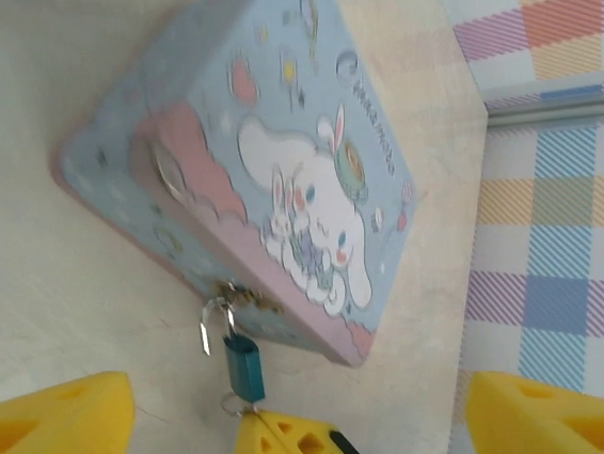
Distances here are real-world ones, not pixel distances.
Query: How much distance lies between the spot at x=180, y=213 and the spot at x=51, y=138, point to point? Roughly is fine.
Result: A string stretched from the spot at x=180, y=213 to the spot at x=51, y=138 would measure 0.08 metres.
Query: Can you tell how far the spot at x=51, y=138 is from the camera? Roughly is fine.
Result: From where the picture was taken, the spot at x=51, y=138 is about 0.17 metres away.
Query: Is the spot at x=137, y=72 nearer than 0.095 metres to the camera or not?
Result: no
Query: The spot at x=342, y=47 or the spot at x=562, y=120: which one is nearer the camera?
Result: Of the spot at x=562, y=120 and the spot at x=342, y=47, the one nearer the lens is the spot at x=342, y=47.
Query: Compute the depth of the spot at x=318, y=248 in camera coordinates. Roughly is fine.
Result: The camera is separated from the spot at x=318, y=248 by 0.19 metres.
Query: Less than 0.2 metres between the lens and the spot at x=180, y=213?
Result: yes
Query: Give me the depth of the spot at x=310, y=106. Roughly is fine.
Result: The spot at x=310, y=106 has a depth from the camera of 0.18 metres.
